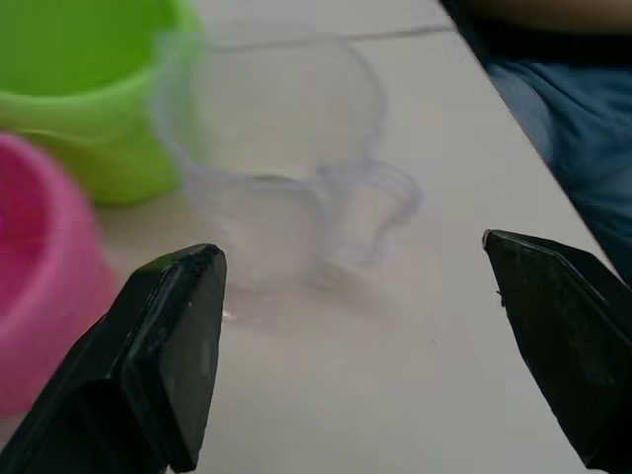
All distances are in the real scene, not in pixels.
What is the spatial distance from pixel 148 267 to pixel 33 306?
2.34 inches

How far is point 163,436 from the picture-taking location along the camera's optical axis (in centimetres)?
6.2

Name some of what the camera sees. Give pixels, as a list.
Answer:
- clear measuring cup (287, 189)

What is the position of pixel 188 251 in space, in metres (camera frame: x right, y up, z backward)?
(-0.028, -0.004, -0.086)

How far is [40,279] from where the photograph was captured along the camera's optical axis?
110mm

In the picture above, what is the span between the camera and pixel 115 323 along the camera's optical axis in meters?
0.061

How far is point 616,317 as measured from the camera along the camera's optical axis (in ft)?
0.195

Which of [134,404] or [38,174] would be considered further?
[38,174]

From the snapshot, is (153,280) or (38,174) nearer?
(153,280)

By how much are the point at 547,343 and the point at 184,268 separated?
0.071 meters

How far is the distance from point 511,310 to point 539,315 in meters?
0.014

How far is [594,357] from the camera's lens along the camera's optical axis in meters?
0.061

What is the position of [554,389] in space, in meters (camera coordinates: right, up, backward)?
(0.045, -0.029, -0.072)

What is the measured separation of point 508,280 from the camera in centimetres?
9.0

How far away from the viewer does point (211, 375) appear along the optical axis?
0.082 metres

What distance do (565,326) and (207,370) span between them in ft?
0.225

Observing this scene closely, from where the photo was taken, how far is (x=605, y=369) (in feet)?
0.195
